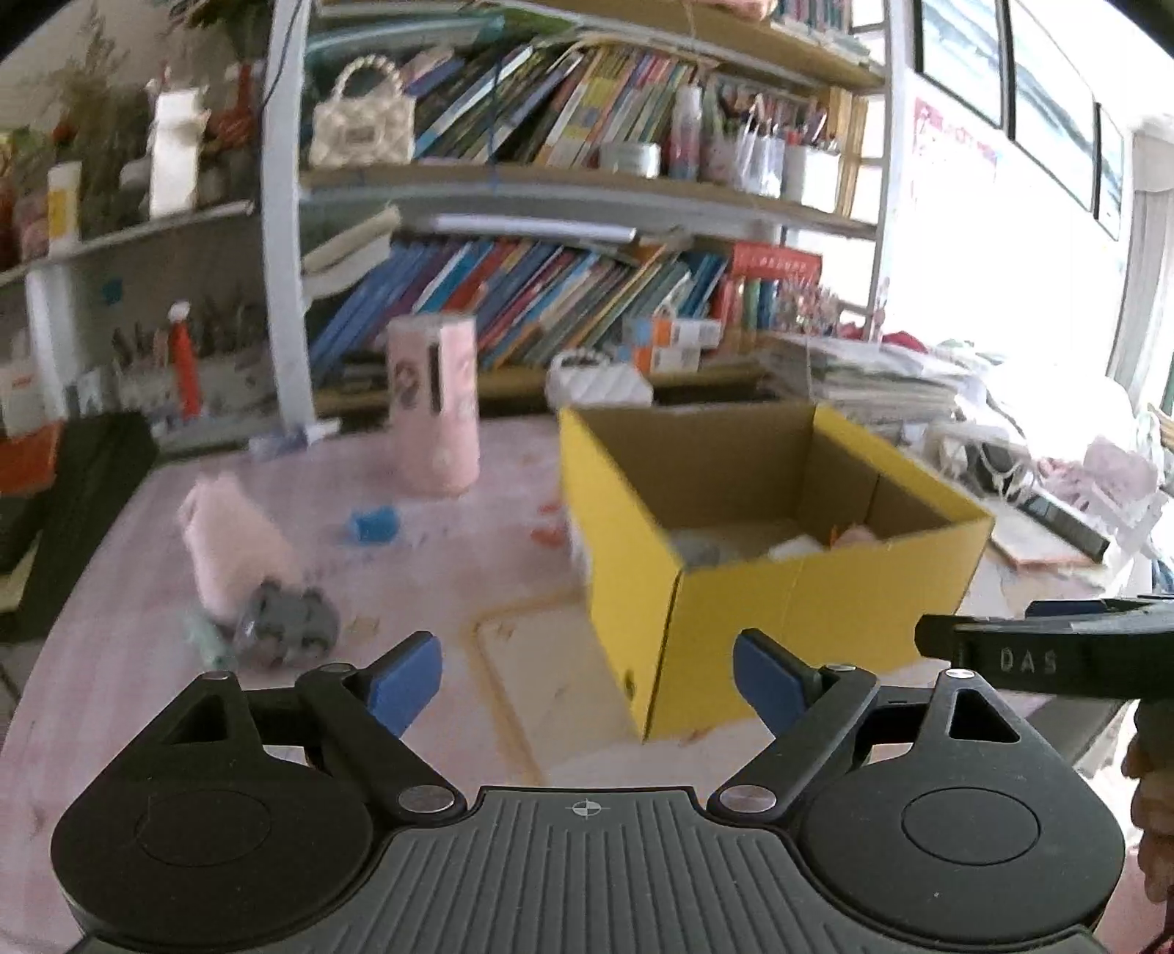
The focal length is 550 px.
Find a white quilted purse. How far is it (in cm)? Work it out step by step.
Position in the image: (598, 382)
Edges: (545, 383), (642, 375)
Apparent size = √((642 - 545)² + (383 - 375)²) = 97 px
True size ≈ 12.7 cm
Distance from the camera = focal length × true size / apparent size = 550 × 12.7 / 97 = 72.0 cm
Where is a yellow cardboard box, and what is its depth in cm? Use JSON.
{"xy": [742, 610], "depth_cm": 24.1}
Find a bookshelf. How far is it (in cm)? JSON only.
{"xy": [558, 294], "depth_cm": 73.1}
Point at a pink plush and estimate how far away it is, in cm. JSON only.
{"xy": [228, 542], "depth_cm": 29.8}
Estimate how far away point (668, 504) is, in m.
0.46
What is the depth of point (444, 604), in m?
0.37
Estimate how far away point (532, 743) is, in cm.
27.3
